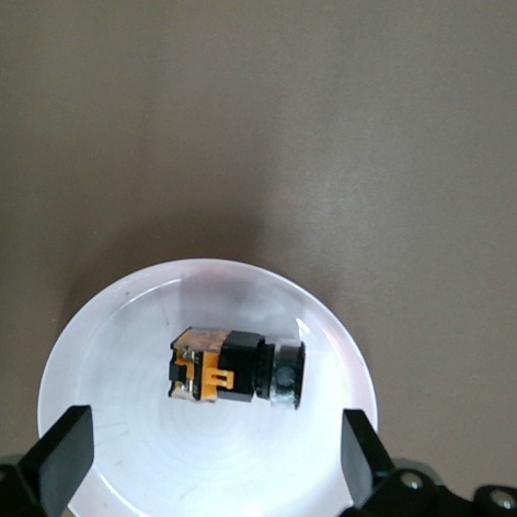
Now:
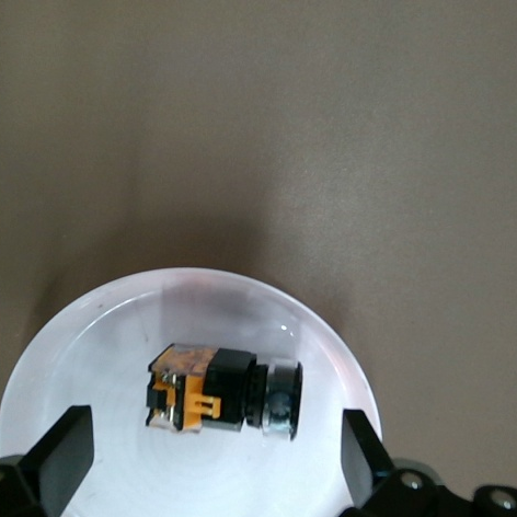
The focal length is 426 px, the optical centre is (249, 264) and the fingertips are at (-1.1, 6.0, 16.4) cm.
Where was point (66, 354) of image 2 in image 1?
[96, 337]
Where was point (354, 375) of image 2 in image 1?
[352, 355]
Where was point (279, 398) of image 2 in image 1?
[285, 371]
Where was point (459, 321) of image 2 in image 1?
[447, 307]
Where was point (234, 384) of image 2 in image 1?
[245, 360]
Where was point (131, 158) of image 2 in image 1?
[148, 159]
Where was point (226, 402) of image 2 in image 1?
[238, 375]
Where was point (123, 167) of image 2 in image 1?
[142, 168]
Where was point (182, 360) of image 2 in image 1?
[199, 340]
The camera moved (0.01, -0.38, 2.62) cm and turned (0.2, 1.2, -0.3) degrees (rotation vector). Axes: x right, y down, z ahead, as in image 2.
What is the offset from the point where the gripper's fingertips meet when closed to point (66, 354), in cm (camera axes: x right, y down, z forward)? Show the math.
Match in image 1: (96, 337)
Lens distortion: small, but the point shifts too little to triangulate reliably
Depth by eye ≈ 20.8 cm
Right of the camera = (x − centre x) × depth / focal length = (66 − 249) × 20.8 / 426 = -8.9 cm
Down from the camera = (y − centre y) × depth / focal length = (354 − 264) × 20.8 / 426 = 4.4 cm
From the fingertips = (right, down, depth) − fingertips = (-8.9, 4.4, 20.8) − (-1.1, 6.0, 16.4) = (-7.8, -1.6, 4.4) cm
Between the fingers? no
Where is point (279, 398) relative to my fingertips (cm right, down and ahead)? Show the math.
Match in image 1: (285, 371)
Lens distortion: small
Without the rotation = (285, 371) rotated by (-0.2, -1.2, 0.3) degrees = (275, 373)
Disparity in y = 373 − 398 = -25 px
Pixels from centre = 373 − 264 = 109 px
Depth = (focal length × move down − pixels from centre × move ahead) / disparity = (426 × (-0.38) − 109 × 2.62) / (-25) = (-161.88 − 285.58) / (-25) = -447.46 / (-25) = 17.9 cm
Right of the camera = (x − centre x) × depth / focal length = (279 − 249) × 17.9 / 426 = 1.3 cm
Down from the camera = (y − centre y) × depth / focal length = (398 − 264) × 17.9 / 426 = 5.6 cm
From the fingertips = (right, down, depth) − fingertips = (1.3, 5.6, 17.9) − (-1.1, 6.0, 16.4) = (2.4, -0.4, 1.5) cm
Between the fingers? no
